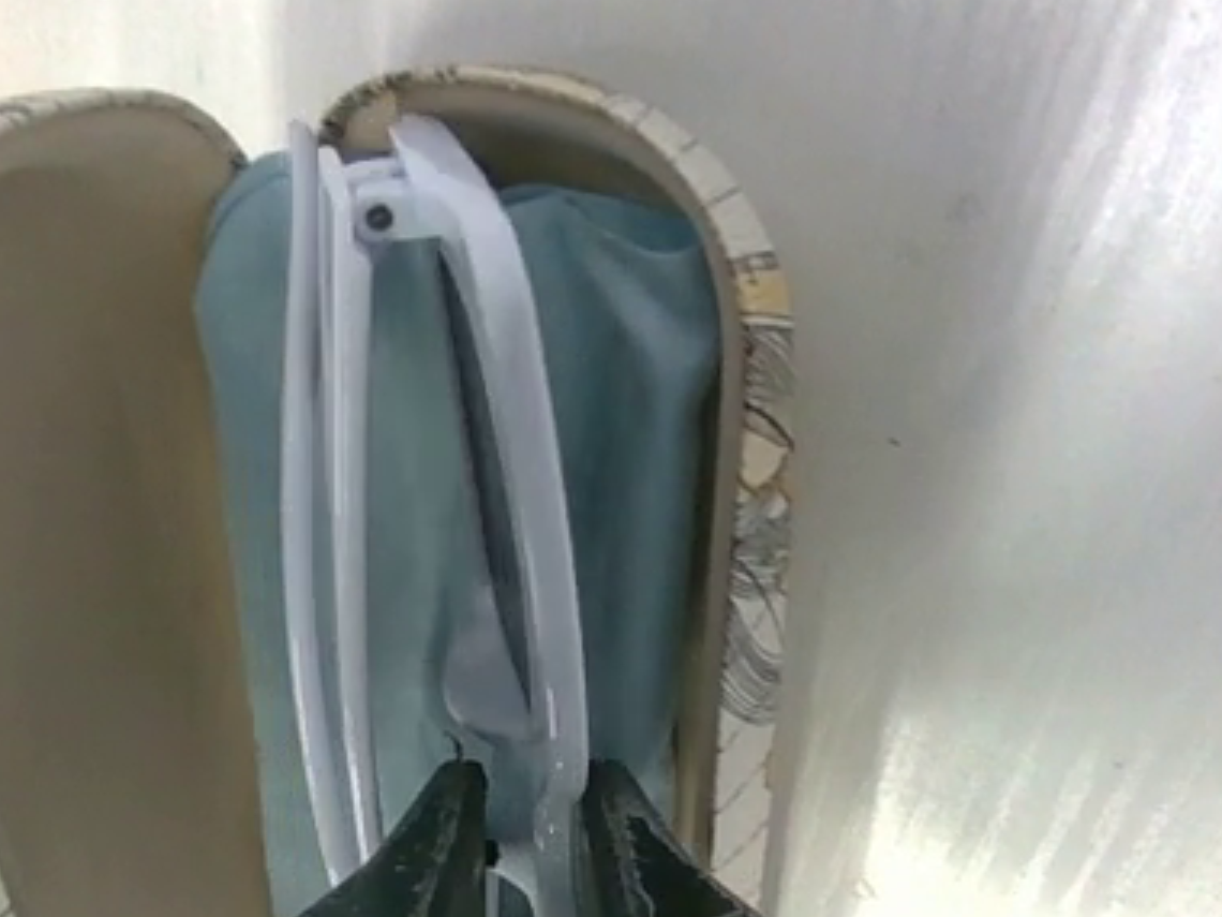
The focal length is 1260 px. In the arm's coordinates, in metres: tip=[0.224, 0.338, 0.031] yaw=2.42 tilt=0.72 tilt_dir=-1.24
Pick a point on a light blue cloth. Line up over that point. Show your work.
Light blue cloth: at (647, 509)
Going straight down, the gripper lands at: (628, 707)
Offset right in the picture ≈ 0.014 m
Offset up in the picture ≈ 0.040 m
Picture right, in the arm's axes = (cos(yaw), sin(yaw)) = (cos(2.42), sin(2.42)) = (-0.751, 0.661)
Picture up, in the arm's axes = (-sin(yaw), cos(yaw)) = (-0.661, -0.751)
Move = offset right × picture right + offset up × picture up = 0.014 × (-0.751, 0.661) + 0.040 × (-0.661, -0.751) = (-0.037, -0.021) m
Goal = tip + move = (0.224, 0.338) + (-0.037, -0.021) = (0.187, 0.317) m
Distance to move = √((-0.037)² + (-0.021)²) = 0.043 m
Lined up before the move (within 0.02 m)? 0.043 ≥ 0.02, so no
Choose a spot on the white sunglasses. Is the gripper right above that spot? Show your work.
White sunglasses: at (525, 509)
Going straight down, the gripper lands at: (628, 707)
Offset right in the picture ≈ 0.008 m, ignoring height (the point only appears left of the landing spot because of the viewpoint)
Offset up in the picture ≈ 0.043 m
Picture right, in the arm's axes = (cos(yaw), sin(yaw)) = (cos(2.42), sin(2.42)) = (-0.751, 0.661)
Picture up, in the arm's axes = (-sin(yaw), cos(yaw)) = (-0.661, -0.751)
Move = offset right × picture right + offset up × picture up = 0.008 × (-0.751, 0.661) + 0.043 × (-0.661, -0.751) = (-0.034, -0.027) m
Goal = tip + move = (0.224, 0.338) + (-0.034, -0.027) = (0.190, 0.311) m
Distance to move = √((-0.034)² + (-0.027)²) = 0.043 m
Lined up (within 0.02 m)? 0.043 ≥ 0.02, so no
